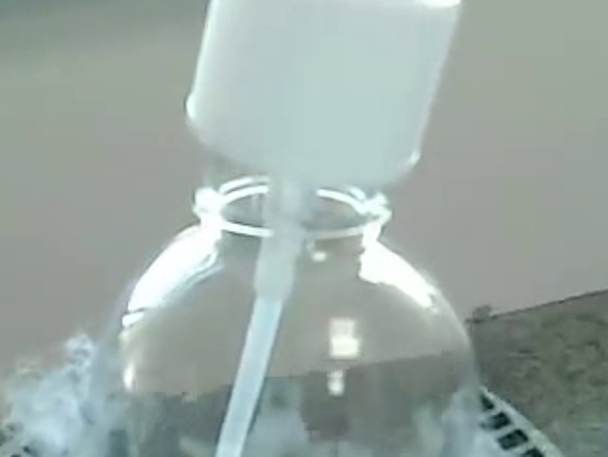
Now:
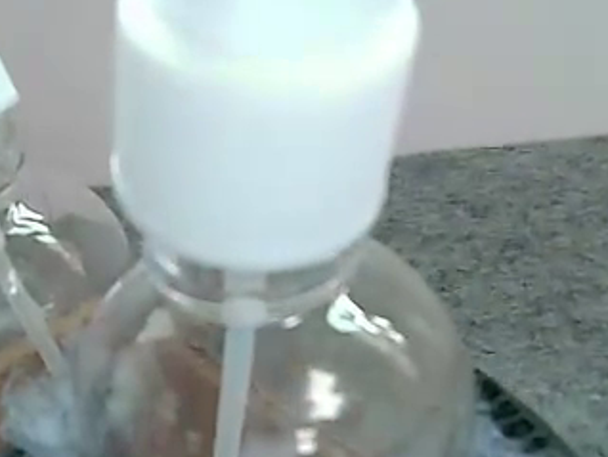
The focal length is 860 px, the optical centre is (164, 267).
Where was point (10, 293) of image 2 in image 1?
out of view
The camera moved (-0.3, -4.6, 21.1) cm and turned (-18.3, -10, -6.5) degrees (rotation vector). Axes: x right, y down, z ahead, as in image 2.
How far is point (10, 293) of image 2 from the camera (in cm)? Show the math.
Match in image 1: out of view, so can't triangulate
Depth ≈ 12.2 cm
